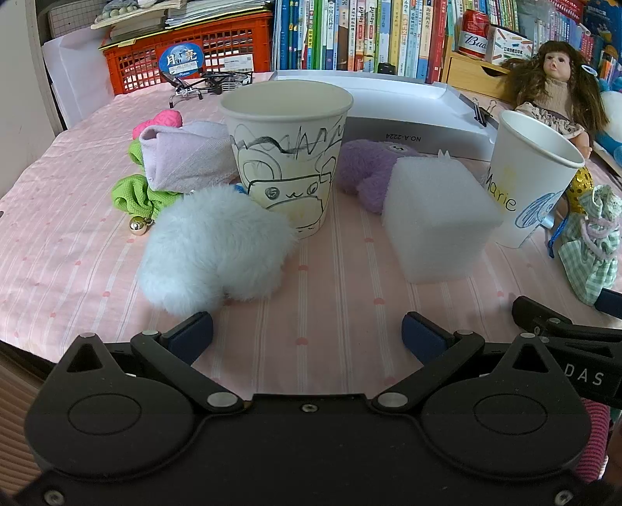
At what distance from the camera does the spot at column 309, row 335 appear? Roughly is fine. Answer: The depth is 0.15 m.
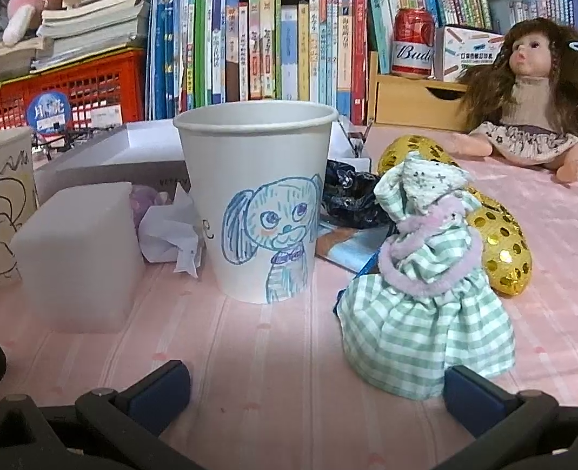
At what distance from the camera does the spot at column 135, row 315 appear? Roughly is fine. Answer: The depth is 0.19 m.
